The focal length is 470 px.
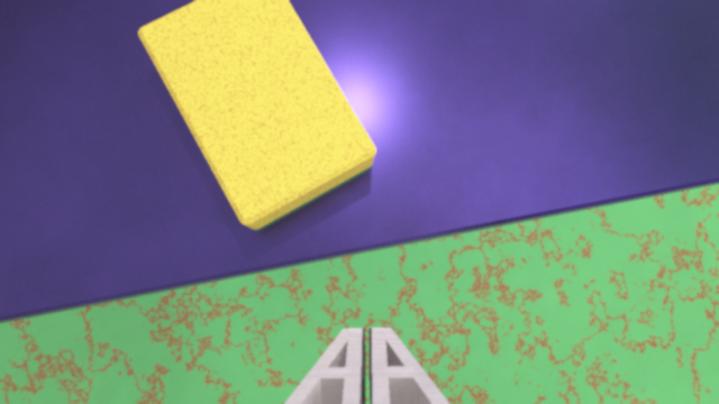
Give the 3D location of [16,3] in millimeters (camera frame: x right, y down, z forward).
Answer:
(-169, -97, 233)

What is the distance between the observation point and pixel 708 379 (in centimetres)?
94.3

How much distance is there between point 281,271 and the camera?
94.1 cm

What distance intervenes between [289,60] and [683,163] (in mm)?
198

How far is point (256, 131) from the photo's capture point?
197 mm

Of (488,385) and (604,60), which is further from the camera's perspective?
(488,385)

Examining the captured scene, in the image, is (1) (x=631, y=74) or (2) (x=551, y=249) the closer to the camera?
(1) (x=631, y=74)

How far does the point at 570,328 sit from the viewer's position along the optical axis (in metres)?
0.95

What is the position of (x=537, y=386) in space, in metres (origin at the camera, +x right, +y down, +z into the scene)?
(0.349, 0.362, 0.927)

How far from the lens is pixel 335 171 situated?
19.6 centimetres

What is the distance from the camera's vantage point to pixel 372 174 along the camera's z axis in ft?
0.74

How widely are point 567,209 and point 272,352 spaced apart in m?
0.79

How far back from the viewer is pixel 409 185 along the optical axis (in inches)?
8.92

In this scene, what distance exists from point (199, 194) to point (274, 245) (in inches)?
1.68

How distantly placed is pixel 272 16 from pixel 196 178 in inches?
3.23

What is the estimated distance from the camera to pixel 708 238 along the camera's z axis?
0.99 m

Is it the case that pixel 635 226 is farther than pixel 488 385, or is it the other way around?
pixel 635 226
